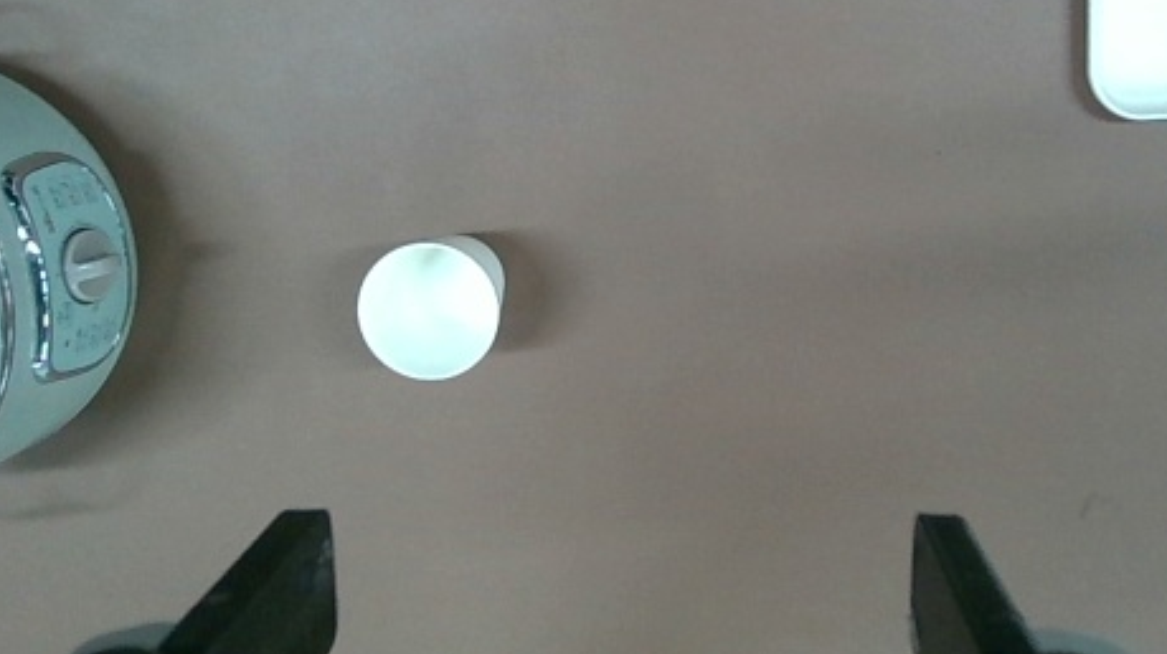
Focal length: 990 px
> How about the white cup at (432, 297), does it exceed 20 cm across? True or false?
false
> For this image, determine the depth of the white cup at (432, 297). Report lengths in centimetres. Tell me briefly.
About 53.2 cm from the camera.
